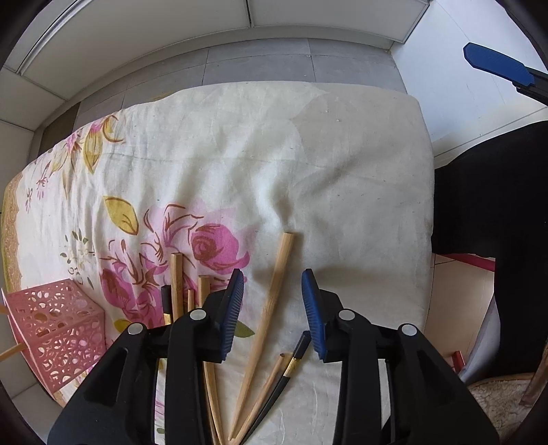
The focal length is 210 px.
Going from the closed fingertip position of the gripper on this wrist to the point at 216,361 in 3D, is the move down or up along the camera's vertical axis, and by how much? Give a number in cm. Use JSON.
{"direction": "down", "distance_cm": 2.0}

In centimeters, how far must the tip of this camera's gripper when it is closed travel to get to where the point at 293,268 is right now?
1.4

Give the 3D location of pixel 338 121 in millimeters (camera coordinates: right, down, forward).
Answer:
(43, -70, 126)

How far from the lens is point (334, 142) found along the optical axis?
0.416 ft

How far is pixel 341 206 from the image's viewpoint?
0.421 feet

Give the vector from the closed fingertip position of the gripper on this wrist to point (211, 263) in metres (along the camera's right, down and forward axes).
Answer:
(-0.041, -0.008, 0.004)

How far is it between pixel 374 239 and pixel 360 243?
10mm

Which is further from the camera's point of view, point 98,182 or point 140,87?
point 140,87

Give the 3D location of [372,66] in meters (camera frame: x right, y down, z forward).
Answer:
(0.287, -0.460, 0.436)

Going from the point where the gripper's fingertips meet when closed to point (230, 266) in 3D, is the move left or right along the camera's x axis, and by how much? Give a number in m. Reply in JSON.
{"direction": "left", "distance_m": 0.028}

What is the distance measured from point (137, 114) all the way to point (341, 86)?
16.8cm

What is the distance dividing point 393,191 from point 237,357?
165 millimetres

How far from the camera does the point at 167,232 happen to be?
13.5 cm

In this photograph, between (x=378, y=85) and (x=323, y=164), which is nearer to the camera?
(x=323, y=164)

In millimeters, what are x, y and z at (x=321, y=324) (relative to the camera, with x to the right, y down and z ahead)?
(19, 40, 76)

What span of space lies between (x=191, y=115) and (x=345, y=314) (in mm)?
157

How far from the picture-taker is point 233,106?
0.13 metres

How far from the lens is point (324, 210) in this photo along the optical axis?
0.13 metres

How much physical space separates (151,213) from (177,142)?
55 millimetres

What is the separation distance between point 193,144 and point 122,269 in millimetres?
116

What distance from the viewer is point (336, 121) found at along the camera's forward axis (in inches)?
4.97

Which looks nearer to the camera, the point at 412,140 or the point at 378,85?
the point at 412,140

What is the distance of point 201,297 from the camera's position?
0.13 m

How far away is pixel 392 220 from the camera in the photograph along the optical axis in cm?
12.6

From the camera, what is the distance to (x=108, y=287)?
0.14m
